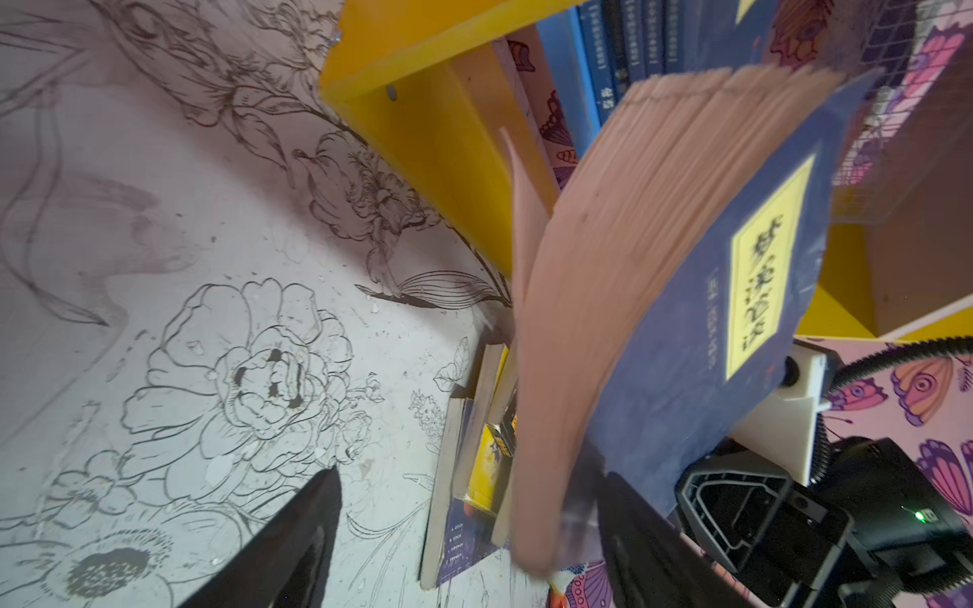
The straight-line distance between the gripper tips and the book at <599, 81> is 7.8 inches.
Moving straight along its axis, the tool tip reaches the level of the yellow label at <761, 248> after 1.3 inches.
For alignment with the yellow label at <761, 248>, the direction of travel is right.
